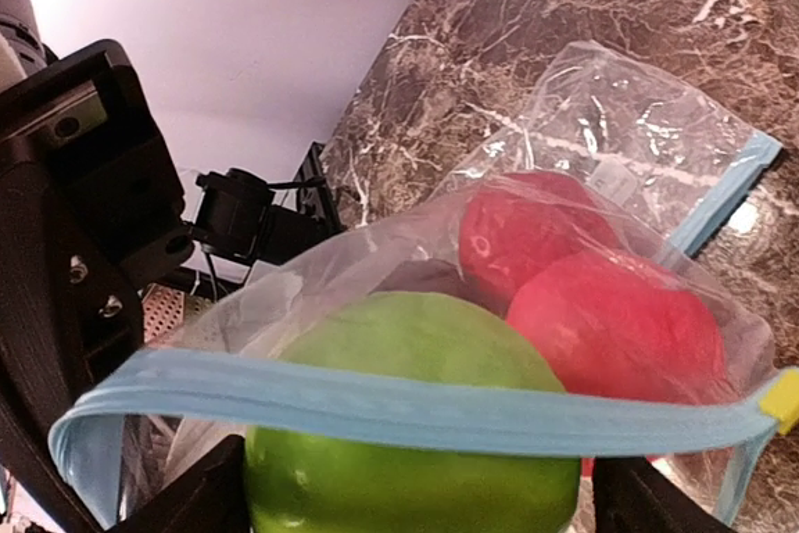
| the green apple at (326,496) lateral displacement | left: 0.6 in |
